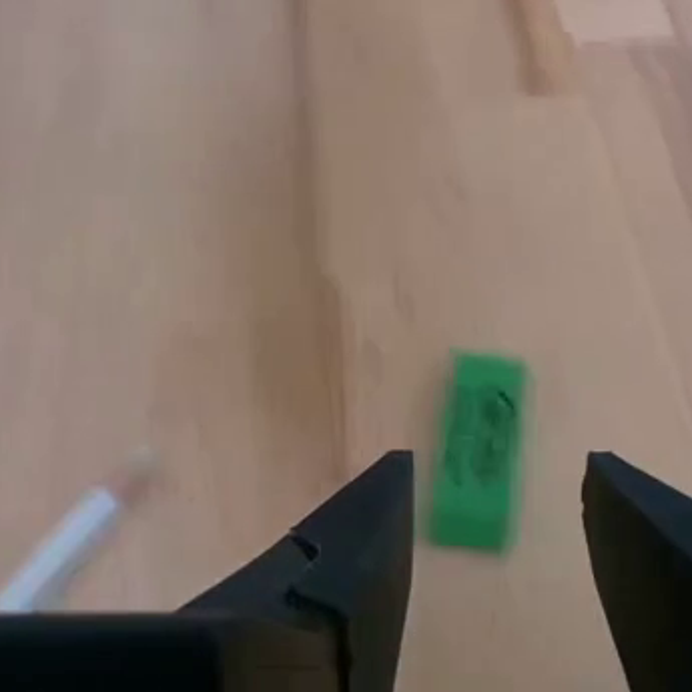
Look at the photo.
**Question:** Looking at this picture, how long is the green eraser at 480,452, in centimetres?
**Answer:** 4.8 cm

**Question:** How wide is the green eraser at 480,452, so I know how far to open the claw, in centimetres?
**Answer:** 2.0 cm

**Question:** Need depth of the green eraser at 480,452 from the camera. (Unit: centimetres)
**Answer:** 15.6 cm

